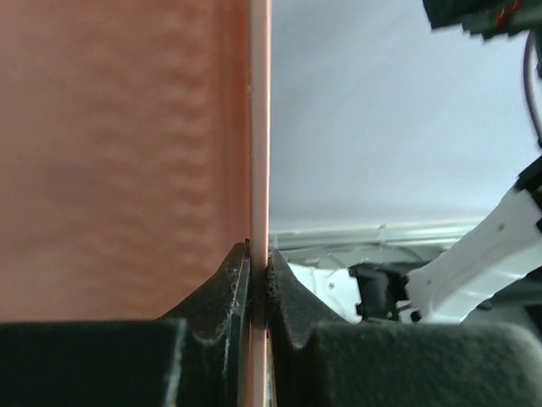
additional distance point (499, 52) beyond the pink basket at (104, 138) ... 0.333 metres
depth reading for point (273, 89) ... 0.559 metres
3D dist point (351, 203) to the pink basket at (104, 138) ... 0.546 metres
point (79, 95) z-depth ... 0.197 metres
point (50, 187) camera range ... 0.211 metres
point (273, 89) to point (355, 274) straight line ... 0.286 metres
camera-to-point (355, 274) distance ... 0.448 metres
